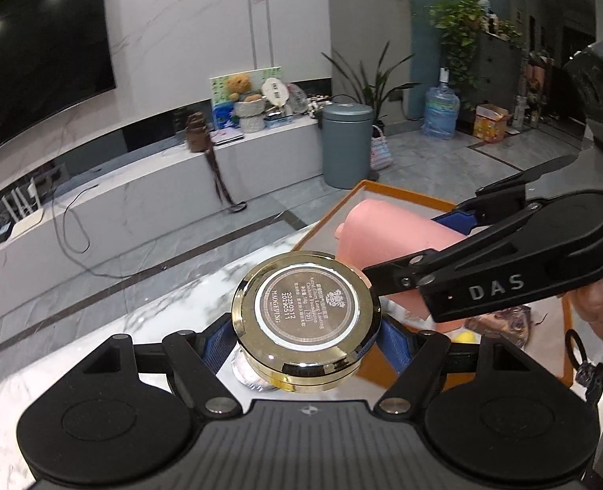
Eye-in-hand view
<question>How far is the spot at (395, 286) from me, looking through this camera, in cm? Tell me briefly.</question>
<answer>The depth is 13.8 cm.</answer>
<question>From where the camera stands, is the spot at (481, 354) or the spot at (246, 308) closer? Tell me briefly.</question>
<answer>It's the spot at (481, 354).</answer>
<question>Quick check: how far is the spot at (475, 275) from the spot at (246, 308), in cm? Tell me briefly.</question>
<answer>8.9 cm</answer>
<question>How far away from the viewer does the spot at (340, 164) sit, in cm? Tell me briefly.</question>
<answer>About 138.4 cm.</answer>
